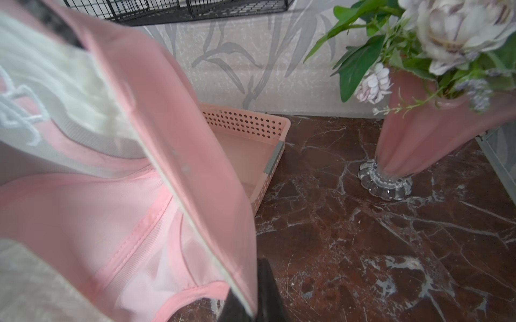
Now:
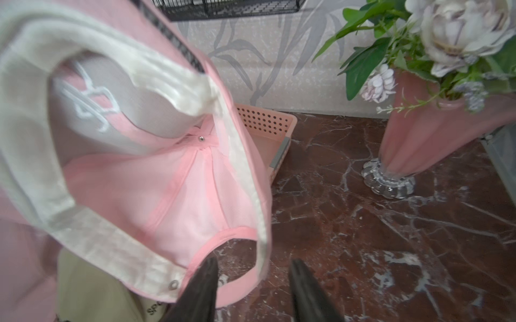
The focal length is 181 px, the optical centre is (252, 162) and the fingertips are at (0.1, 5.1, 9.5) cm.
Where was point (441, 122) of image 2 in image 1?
[440, 121]
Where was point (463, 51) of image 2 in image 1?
[464, 46]
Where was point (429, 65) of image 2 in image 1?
[427, 62]
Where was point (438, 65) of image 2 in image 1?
[437, 63]
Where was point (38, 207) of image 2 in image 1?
out of view
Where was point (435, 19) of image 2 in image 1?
[432, 14]
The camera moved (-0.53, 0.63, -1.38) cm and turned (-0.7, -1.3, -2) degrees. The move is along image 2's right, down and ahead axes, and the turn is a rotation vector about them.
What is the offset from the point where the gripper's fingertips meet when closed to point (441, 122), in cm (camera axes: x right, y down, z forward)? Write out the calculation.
Same point in image 1: (440, 121)
Lens distortion: small, but non-square pixels can throw off triangulation
Estimated depth ≈ 21.2 cm
Right of the camera ≈ 22.3 cm
Down from the camera ≈ -4.4 cm
From the fingertips = (right, down, depth) - fingertips = (22.3, -4.4, 21.2) - (0.1, 5.1, 9.5) = (22.2, -9.5, 11.7) cm
Would the fingertips close on that exact spot? no
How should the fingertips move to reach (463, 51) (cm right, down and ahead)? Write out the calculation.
Same point in image 1: (464, 46)
Lens distortion: small
Corrected for the turn = (464, 46) rotated by (0.7, 1.3, 2) degrees = (480, 47)
Shift in x = 480 - 463 = 17 px
Pixels from centre = 480 - 252 = 228 px
Depth = (focal length × move right - pixels from centre × move ahead) / shift = (181 × (-0.53) - 228 × (-1.38)) / 17 = (-95.93 - (-314.64)) / 17 = 218.71 / 17 = 12.9 cm
Right of the camera ≈ 15.1 cm
Down from the camera ≈ -7.4 cm
From the fingertips = (right, down, depth) - fingertips = (15.1, -7.4, 12.9) - (0.1, 5.1, 9.5) = (15.0, -12.5, 3.4) cm
Would the fingertips close on that exact spot? no
